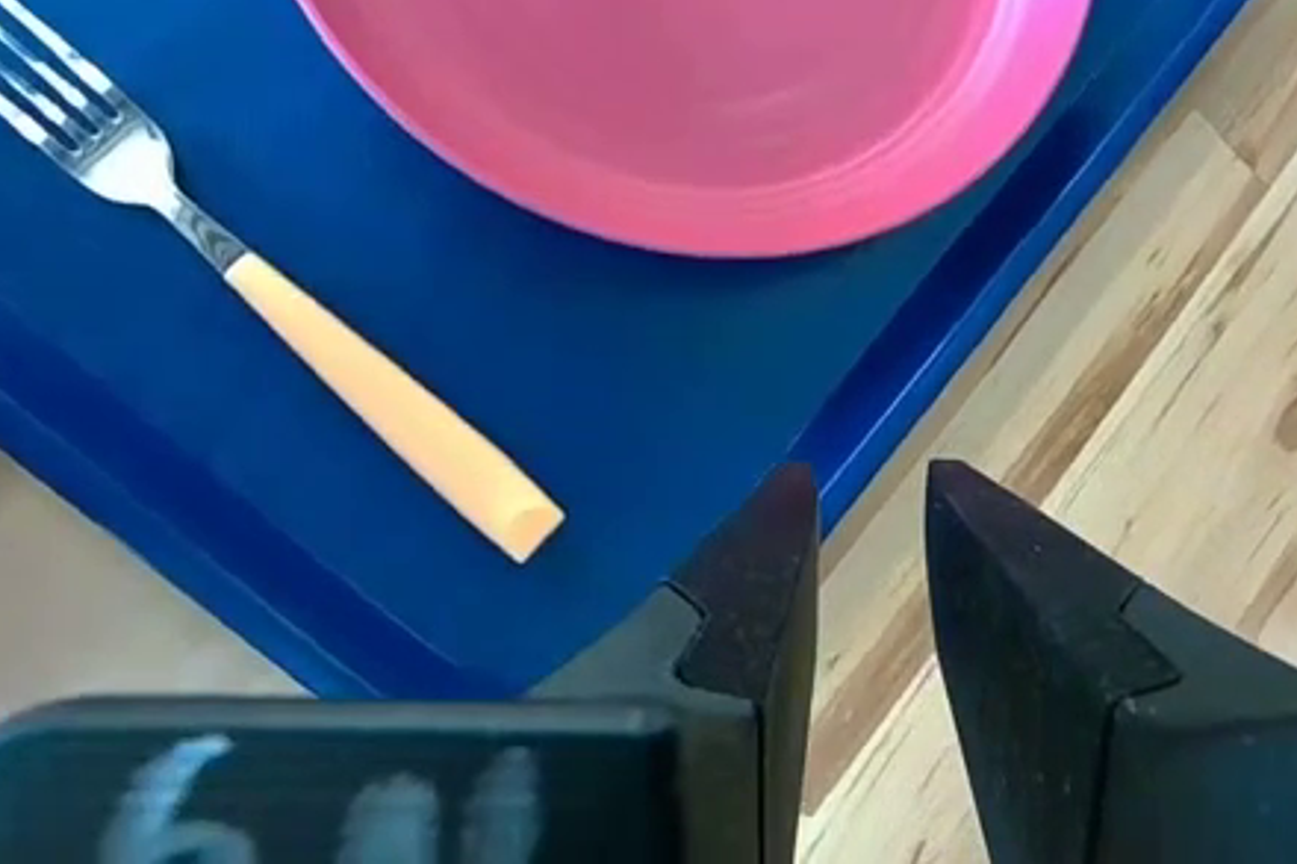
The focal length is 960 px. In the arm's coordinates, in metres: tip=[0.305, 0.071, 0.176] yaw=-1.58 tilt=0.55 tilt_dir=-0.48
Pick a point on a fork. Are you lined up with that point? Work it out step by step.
Fork: pixel (89, 128)
Spot straight below the gripper: (663, 489)
Gap right in the image ≈ -0.156 m
Gap up in the image ≈ 0.095 m
Image right, in the arm's axes = (cos(yaw), sin(yaw)) = (cos(-1.58), sin(-1.58)) = (-0.009, -1.000)
Image up, in the arm's axes = (-sin(yaw), cos(yaw)) = (1.000, -0.009)
Move = gap right × image right + gap up × image up = -0.156 × (-0.009, -1.000) + 0.095 × (1.000, -0.009) = (0.096, 0.155) m
New position = tip + move = (0.305, 0.071) + (0.096, 0.155) = (0.401, 0.226) m
Distance to move = √(0.096² + 0.155²) = 0.182 m
Lined up (within 0.02 m)? 0.182 ≥ 0.02, so no
